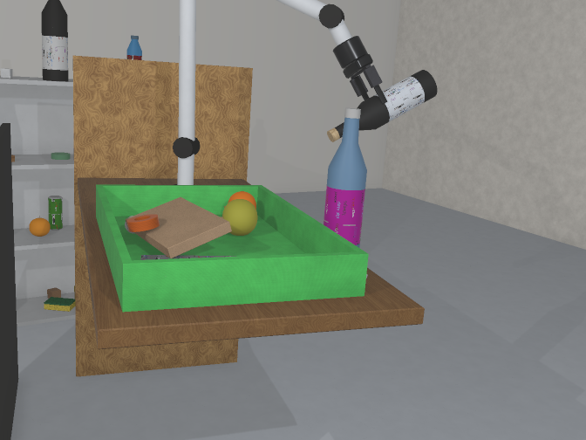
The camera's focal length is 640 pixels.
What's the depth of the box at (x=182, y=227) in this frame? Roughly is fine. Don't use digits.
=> Four feet.
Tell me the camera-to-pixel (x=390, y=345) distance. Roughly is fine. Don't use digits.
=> Eight feet.
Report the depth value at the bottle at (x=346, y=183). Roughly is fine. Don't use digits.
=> Four feet.
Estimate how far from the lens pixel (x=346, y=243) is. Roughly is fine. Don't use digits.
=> Four feet.
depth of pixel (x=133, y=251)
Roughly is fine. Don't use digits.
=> Four feet.
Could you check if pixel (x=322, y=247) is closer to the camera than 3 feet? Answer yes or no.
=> No.
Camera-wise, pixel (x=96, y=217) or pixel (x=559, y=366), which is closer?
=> Pixel (x=96, y=217).
